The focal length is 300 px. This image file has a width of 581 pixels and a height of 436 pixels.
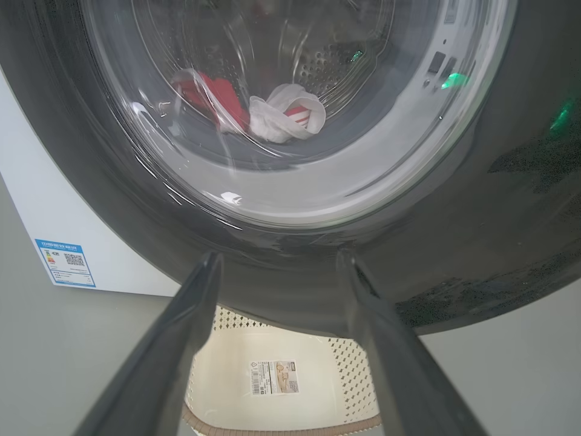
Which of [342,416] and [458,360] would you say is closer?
[342,416]

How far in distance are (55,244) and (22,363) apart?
18.6 centimetres

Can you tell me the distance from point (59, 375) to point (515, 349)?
0.854 metres

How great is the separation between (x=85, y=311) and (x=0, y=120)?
1.108ft

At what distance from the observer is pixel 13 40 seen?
0.761 feet

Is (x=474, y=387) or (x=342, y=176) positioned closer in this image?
(x=342, y=176)

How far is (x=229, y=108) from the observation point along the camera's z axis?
0.391 metres

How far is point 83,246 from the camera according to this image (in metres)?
0.442

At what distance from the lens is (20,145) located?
12.81 inches

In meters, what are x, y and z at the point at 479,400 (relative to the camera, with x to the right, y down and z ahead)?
(0.336, 0.325, 0.533)

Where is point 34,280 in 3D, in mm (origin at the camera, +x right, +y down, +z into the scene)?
(-472, 117, 519)

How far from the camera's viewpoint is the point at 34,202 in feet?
1.261

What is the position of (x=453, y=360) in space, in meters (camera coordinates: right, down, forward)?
(0.314, 0.274, 0.581)

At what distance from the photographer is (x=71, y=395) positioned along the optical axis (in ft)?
1.336

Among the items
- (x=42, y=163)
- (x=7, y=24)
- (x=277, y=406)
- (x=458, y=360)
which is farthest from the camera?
(x=458, y=360)

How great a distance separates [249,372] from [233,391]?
37 mm

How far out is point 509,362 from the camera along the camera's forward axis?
0.611m

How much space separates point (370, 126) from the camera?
1.189ft

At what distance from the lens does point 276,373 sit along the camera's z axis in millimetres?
483

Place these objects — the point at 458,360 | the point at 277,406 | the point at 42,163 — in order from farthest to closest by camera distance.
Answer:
the point at 458,360 > the point at 277,406 > the point at 42,163

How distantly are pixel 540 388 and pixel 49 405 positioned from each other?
852 millimetres

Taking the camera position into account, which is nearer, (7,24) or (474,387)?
(7,24)

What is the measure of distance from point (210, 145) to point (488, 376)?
657 mm
